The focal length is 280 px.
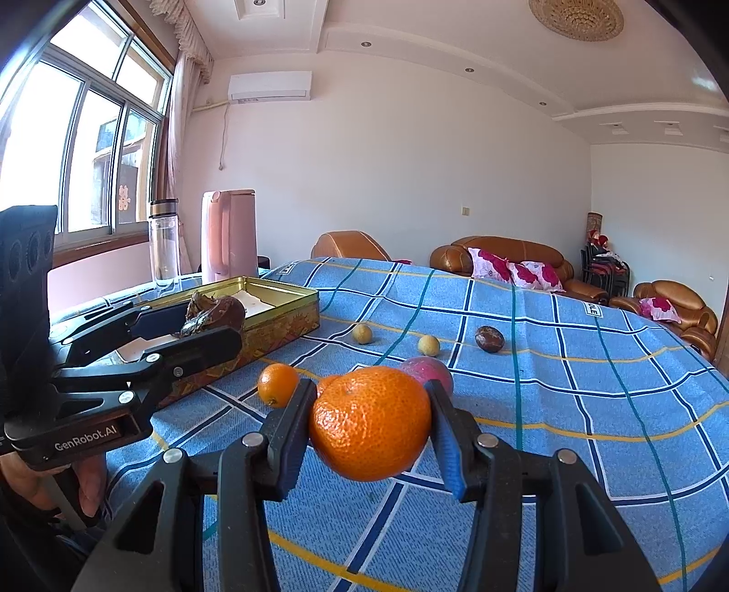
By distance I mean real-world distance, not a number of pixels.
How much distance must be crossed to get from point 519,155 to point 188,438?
3.845 meters

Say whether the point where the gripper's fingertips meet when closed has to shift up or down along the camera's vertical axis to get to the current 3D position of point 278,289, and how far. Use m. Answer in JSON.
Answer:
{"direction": "up", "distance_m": 0.077}

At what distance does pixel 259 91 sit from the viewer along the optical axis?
5.936 ft

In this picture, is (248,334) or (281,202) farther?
(281,202)

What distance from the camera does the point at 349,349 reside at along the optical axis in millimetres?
338

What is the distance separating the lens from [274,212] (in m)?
2.399

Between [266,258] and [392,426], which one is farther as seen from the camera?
[266,258]

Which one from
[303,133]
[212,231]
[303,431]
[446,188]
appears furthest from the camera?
[446,188]

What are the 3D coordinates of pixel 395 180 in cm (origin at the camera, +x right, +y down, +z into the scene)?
(27.2, -132.3, 254.9)

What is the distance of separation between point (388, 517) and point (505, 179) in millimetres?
3544

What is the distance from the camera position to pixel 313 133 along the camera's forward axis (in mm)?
2212

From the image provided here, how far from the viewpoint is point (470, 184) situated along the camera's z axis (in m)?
2.708

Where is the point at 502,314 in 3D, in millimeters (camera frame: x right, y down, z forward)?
(211, 2, 405)

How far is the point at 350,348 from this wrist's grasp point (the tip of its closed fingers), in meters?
0.213

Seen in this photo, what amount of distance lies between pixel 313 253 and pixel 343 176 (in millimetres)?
889

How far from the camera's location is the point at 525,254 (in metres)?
2.769

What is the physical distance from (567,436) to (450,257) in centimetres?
257.5

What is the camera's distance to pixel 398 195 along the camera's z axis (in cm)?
260.4

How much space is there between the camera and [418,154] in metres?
2.495

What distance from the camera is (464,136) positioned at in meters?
2.514

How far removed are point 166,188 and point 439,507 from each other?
263.3 cm

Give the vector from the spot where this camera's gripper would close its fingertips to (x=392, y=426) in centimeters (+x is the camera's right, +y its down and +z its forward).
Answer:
(0.7, -0.1, -4.5)

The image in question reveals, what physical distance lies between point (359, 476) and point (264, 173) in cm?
273.2

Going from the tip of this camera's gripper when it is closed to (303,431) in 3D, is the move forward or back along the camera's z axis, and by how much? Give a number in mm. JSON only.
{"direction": "back", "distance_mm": 38}

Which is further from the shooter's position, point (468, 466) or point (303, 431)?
point (303, 431)

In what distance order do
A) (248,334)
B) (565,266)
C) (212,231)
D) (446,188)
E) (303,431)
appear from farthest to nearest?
(565,266) > (446,188) > (212,231) > (248,334) > (303,431)

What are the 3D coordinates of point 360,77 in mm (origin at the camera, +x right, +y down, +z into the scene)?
(-78, -2384, 2075)
